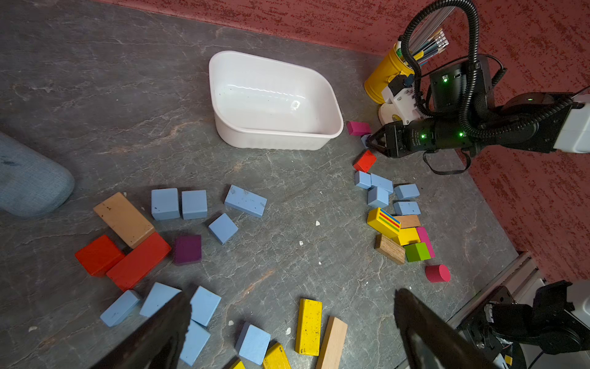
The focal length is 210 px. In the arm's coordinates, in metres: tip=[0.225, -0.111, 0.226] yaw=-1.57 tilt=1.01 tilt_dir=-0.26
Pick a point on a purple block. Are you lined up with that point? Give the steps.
Purple block: pixel (187, 245)
Spot straight below the gripper: (230, 302)
Gap right in the image ~ -0.064 m
Gap up in the image ~ 0.058 m
Image right, in the arm's axes = (cos(yaw), sin(yaw)) = (cos(-1.57), sin(-1.57)) = (0.001, -1.000)
Image up, in the arm's axes = (-sin(yaw), cos(yaw)) = (1.000, 0.001)
Move = gap right * image right + gap up * image up = -0.064 * (0.001, -1.000) + 0.058 * (1.000, 0.001) = (0.058, 0.064) m
Target = tip + move = (0.225, -0.111) + (0.058, 0.064) = (0.283, -0.047) m
Length of the move = sqrt(0.058**2 + 0.064**2) = 0.086 m
Lined up (within 0.02 m)? 0.086 >= 0.02, so no
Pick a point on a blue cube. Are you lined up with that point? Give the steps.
Blue cube: pixel (164, 197)
Spot straight below the gripper: (230, 302)
Gap right in the image ~ -0.102 m
Gap up in the image ~ 0.111 m
Image right, in the arm's axes = (cos(yaw), sin(yaw)) = (cos(-1.57), sin(-1.57)) = (0.001, -1.000)
Image up, in the arm's axes = (-sin(yaw), cos(yaw)) = (1.000, 0.001)
Move = gap right * image right + gap up * image up = -0.102 * (0.001, -1.000) + 0.111 * (1.000, 0.001) = (0.111, 0.102) m
Target = tip + move = (0.225, -0.111) + (0.111, 0.102) = (0.336, -0.009) m
Length of the move = sqrt(0.111**2 + 0.102**2) = 0.151 m
Lined up (within 0.02 m)? 0.151 >= 0.02, so no
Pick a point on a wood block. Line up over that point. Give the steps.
Wood block: pixel (119, 214)
Spot straight below the gripper: (230, 302)
Gap right in the image ~ -0.141 m
Gap up in the image ~ 0.084 m
Image right, in the arm's axes = (cos(yaw), sin(yaw)) = (cos(-1.57), sin(-1.57)) = (0.001, -1.000)
Image up, in the arm's axes = (-sin(yaw), cos(yaw)) = (1.000, 0.001)
Move = gap right * image right + gap up * image up = -0.141 * (0.001, -1.000) + 0.084 * (1.000, 0.001) = (0.084, 0.141) m
Target = tip + move = (0.225, -0.111) + (0.084, 0.141) = (0.309, 0.030) m
Length of the move = sqrt(0.084**2 + 0.141**2) = 0.164 m
Lined up already (within 0.02 m)? 0.164 >= 0.02, so no
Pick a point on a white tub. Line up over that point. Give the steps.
White tub: pixel (275, 104)
Spot straight below the gripper: (230, 302)
Gap right in the image ~ 0.044 m
Gap up in the image ~ 0.348 m
Image right, in the arm's axes = (cos(yaw), sin(yaw)) = (cos(-1.57), sin(-1.57)) = (0.001, -1.000)
Image up, in the arm's axes = (-sin(yaw), cos(yaw)) = (1.000, 0.001)
Move = gap right * image right + gap up * image up = 0.044 * (0.001, -1.000) + 0.348 * (1.000, 0.001) = (0.348, -0.044) m
Target = tip + move = (0.225, -0.111) + (0.348, -0.044) = (0.573, -0.155) m
Length of the move = sqrt(0.348**2 + (-0.044)**2) = 0.351 m
Lined up already (within 0.02 m)? 0.351 >= 0.02, so no
